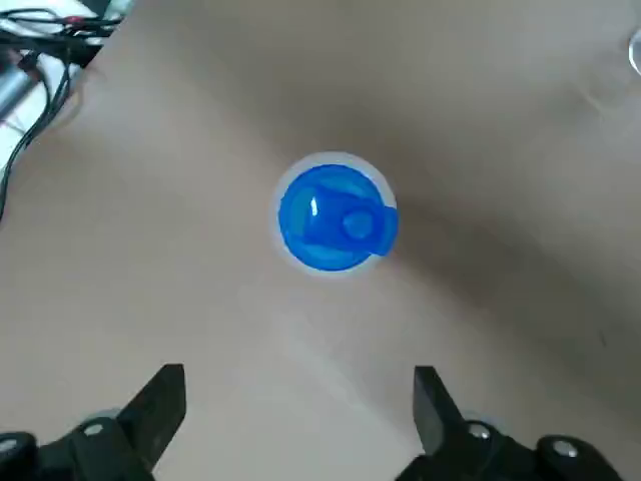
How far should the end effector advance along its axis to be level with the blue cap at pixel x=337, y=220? About 6.5 cm.
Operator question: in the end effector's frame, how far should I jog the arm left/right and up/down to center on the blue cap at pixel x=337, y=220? Right 1.5 cm / up 5.7 cm.
